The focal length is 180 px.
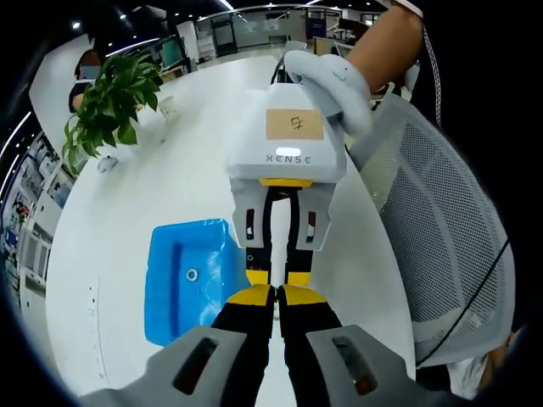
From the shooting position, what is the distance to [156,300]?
0.177 m

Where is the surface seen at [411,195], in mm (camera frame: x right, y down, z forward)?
(239, -15, 246)

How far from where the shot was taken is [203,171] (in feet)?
1.151

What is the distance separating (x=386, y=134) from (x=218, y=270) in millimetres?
365

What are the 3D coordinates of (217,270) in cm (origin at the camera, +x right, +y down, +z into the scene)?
(-8.1, 9.4, 23.3)

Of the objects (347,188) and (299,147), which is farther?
(347,188)

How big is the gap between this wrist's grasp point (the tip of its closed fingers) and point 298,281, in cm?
4.3

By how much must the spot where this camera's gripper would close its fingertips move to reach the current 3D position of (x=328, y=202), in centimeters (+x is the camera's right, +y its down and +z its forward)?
(4.1, -6.0, 2.8)

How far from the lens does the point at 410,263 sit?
0.238 metres

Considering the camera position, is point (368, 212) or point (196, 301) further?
point (368, 212)

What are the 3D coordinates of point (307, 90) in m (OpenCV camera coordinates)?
(0.016, -0.057, 0.076)

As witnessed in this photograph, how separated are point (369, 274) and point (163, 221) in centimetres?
35.6

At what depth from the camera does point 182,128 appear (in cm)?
47.8

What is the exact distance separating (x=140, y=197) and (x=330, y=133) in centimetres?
42.5

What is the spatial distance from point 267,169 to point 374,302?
23.0 centimetres

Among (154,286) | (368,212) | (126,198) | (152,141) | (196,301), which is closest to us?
(154,286)

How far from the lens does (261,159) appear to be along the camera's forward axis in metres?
0.075

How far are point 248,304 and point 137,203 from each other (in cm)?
39.1

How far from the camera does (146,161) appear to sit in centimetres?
40.9

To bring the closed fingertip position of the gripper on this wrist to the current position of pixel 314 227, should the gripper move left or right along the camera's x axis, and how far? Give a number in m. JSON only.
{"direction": "right", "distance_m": 0.030}

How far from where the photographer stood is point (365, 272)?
0.213 meters

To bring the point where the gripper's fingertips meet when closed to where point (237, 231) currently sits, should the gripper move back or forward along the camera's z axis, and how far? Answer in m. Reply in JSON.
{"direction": "forward", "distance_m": 0.035}

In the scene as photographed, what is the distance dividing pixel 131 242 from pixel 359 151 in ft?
1.631

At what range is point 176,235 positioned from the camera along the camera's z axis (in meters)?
0.234

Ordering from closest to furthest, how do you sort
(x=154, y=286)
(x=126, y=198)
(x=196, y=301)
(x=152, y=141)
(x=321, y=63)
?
(x=321, y=63), (x=154, y=286), (x=196, y=301), (x=126, y=198), (x=152, y=141)

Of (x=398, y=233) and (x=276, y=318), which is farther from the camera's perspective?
(x=398, y=233)

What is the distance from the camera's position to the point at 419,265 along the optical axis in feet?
0.709
